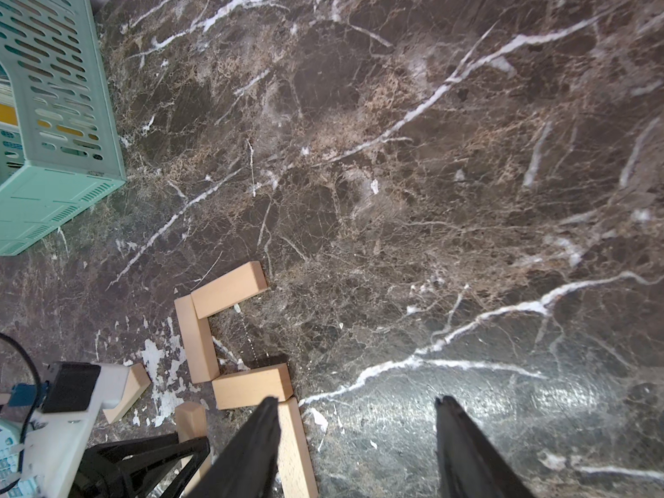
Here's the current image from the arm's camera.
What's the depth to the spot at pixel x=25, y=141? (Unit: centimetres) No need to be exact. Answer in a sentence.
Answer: From the lens, the spot at pixel x=25, y=141 is about 32 centimetres away.
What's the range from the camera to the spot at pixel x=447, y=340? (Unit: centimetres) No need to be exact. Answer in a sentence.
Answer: From where the picture was taken, the spot at pixel x=447, y=340 is about 22 centimetres away.
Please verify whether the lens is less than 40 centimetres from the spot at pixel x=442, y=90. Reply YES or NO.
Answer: YES.
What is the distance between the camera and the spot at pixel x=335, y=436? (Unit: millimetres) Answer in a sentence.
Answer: The distance between the lens and the spot at pixel x=335, y=436 is 267 millimetres.
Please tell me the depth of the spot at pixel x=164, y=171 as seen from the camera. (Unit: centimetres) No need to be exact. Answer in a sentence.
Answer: The distance from the camera to the spot at pixel x=164, y=171 is 36 centimetres.
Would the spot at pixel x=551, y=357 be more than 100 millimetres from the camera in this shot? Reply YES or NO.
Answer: YES.
